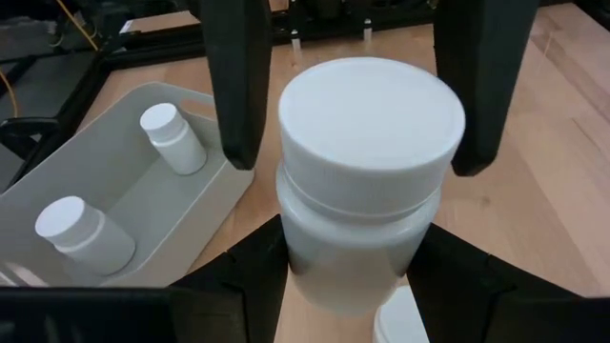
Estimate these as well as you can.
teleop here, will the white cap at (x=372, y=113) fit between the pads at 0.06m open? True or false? true
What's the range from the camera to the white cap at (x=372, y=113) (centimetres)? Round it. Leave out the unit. 6
